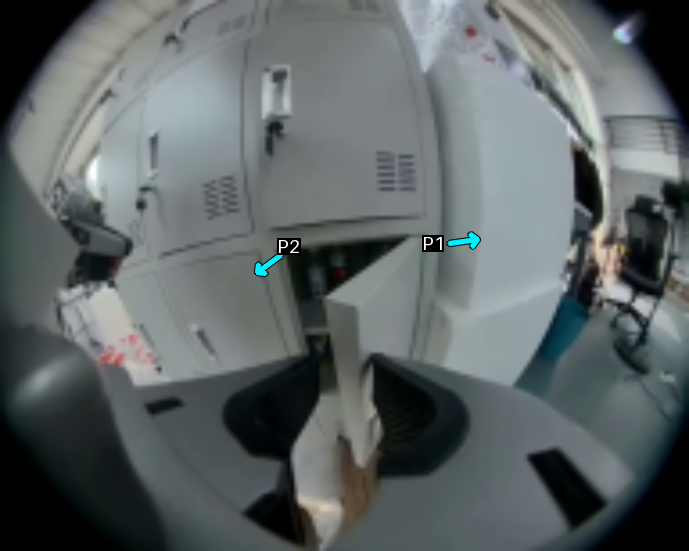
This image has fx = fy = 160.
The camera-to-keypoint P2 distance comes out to 273 mm.
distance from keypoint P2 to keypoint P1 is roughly 385 mm
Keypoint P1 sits 224 mm from the camera.
